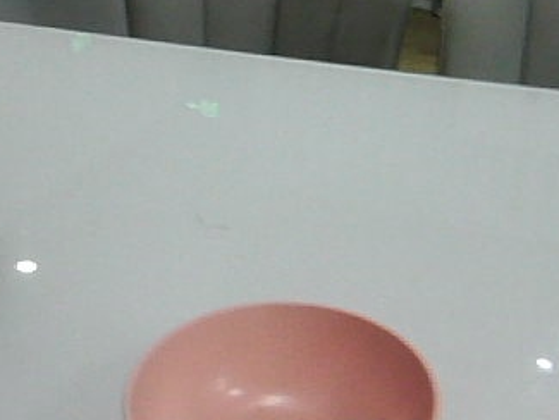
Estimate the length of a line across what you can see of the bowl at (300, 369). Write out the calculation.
True size ≈ 13.1 cm
Edges: (126, 416), (431, 375)
Size in the image = √((431 − 126)² + (416 − 375)²) = 308 px
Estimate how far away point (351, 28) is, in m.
1.32
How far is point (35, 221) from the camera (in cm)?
60.1
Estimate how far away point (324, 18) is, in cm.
136.7
